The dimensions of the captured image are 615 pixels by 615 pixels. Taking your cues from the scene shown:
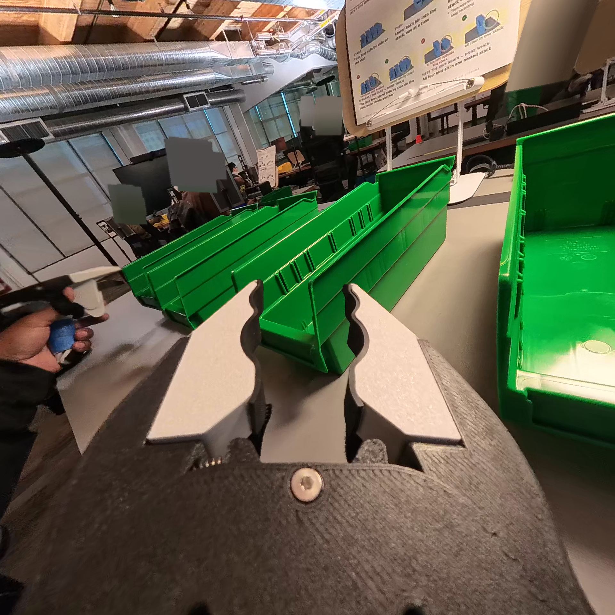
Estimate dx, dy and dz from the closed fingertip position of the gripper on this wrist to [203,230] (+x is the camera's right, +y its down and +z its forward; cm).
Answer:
(-23.1, -15.9, 42.6)

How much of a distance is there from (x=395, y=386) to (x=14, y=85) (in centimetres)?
554.8

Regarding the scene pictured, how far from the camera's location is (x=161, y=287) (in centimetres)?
37.3

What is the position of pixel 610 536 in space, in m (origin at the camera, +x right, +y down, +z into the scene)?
(0.127, 0.096, 0.108)

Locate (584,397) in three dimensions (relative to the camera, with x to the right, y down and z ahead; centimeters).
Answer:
(11.4, 3.7, 10.6)

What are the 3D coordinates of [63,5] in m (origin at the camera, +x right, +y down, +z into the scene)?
(-2.821, -3.488, 2.984)

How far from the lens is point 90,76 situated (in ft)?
12.103

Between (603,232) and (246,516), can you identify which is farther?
(603,232)

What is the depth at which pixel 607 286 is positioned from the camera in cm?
20.6

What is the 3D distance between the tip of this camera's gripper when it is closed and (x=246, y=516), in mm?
119

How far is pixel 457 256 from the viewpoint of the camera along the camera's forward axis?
0.318 m

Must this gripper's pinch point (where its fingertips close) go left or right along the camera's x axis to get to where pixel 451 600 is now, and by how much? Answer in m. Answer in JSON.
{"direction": "right", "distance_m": 0.023}

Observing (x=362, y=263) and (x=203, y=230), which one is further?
(x=203, y=230)

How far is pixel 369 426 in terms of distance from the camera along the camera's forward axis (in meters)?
0.070

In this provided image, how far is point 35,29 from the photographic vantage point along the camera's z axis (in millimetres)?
3344

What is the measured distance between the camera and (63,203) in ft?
8.583

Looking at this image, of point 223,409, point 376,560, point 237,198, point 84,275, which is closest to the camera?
point 376,560

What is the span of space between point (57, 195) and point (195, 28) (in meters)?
4.298

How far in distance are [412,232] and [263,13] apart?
6.700 m

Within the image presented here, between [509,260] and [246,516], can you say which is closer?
[246,516]

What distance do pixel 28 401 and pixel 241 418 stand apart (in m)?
0.455

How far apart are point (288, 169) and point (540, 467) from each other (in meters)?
5.597

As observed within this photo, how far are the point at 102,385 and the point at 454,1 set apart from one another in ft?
2.595

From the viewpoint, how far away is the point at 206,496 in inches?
1.90

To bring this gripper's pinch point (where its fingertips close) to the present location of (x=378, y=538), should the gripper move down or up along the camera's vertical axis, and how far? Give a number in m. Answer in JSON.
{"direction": "down", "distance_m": 0.054}

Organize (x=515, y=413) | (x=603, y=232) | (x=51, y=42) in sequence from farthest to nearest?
(x=51, y=42) > (x=603, y=232) > (x=515, y=413)

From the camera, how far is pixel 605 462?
0.126 metres
